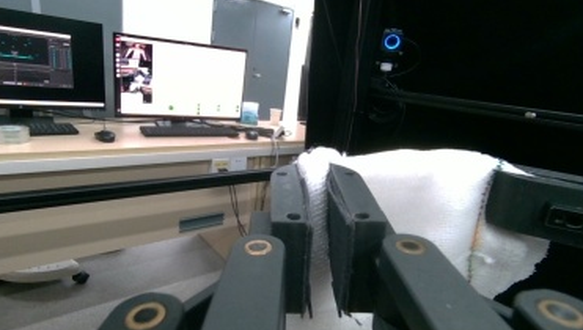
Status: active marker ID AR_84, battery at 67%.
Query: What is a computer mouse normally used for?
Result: Moving a pointer and clicking on a screen
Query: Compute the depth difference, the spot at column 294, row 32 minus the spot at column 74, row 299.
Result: 11.7 feet more distance.
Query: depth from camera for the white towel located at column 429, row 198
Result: It's 0.5 feet away.
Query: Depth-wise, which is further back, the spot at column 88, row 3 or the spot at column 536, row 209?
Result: The spot at column 88, row 3, it's more distant.
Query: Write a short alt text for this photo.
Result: Robot gripper holding fabric near a desk
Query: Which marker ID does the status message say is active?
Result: The active marker ID is AR_84.
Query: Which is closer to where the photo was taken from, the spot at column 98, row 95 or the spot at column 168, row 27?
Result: Going with the spot at column 98, row 95.
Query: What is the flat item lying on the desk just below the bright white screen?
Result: It is a black computer keyboard.
